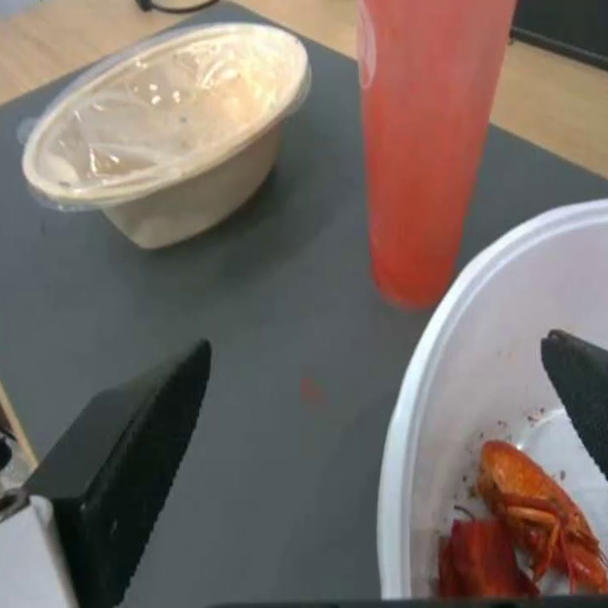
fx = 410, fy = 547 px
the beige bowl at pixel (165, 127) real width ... 19.7 cm
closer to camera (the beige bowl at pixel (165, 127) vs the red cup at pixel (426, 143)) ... The red cup
